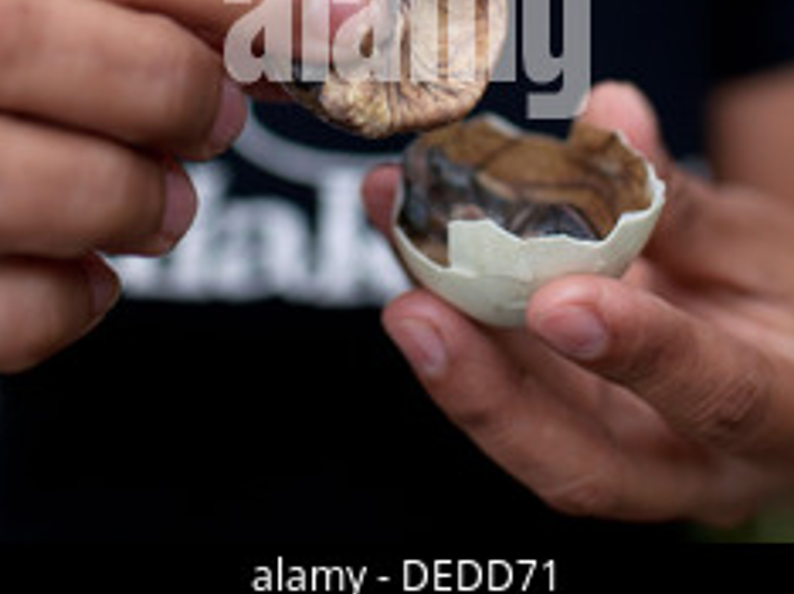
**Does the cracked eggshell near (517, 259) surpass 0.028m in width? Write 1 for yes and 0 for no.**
1

